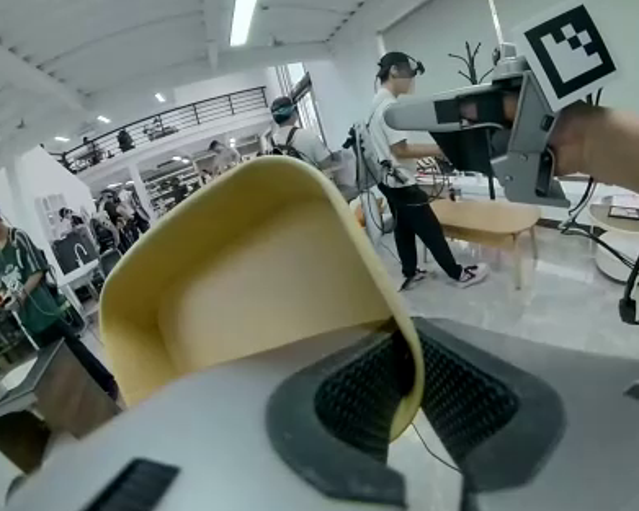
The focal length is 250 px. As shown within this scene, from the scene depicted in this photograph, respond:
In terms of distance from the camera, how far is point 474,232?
1.355m

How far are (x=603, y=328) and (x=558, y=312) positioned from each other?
283 mm

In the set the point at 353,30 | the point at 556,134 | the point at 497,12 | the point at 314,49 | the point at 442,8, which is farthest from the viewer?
the point at 314,49

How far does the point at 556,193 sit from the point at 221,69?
419.4 cm

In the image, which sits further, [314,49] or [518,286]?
[314,49]

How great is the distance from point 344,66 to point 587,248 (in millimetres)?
4112

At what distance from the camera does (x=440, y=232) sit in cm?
146.8

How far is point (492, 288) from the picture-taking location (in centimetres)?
142.9

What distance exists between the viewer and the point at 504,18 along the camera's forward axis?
3.555ft

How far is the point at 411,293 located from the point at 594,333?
1.232m

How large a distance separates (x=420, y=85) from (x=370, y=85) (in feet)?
2.897

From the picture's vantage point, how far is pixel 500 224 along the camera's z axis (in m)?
1.233

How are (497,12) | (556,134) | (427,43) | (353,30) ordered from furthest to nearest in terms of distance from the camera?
(353,30) > (427,43) > (497,12) > (556,134)

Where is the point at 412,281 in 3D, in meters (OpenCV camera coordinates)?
(0.704, 0.223, 1.843)

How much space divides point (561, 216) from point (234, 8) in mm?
3368

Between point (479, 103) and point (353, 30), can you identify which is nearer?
point (479, 103)

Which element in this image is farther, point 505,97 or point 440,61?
point 440,61

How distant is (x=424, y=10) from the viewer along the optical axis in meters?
1.710

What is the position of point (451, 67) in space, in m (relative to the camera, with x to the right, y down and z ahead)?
(1.311, -2.015, 1.870)

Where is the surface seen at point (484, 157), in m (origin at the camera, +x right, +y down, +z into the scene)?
(0.149, -0.088, 0.179)

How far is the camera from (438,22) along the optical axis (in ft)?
5.428

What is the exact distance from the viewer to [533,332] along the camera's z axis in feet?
3.366

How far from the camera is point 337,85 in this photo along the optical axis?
3680 mm
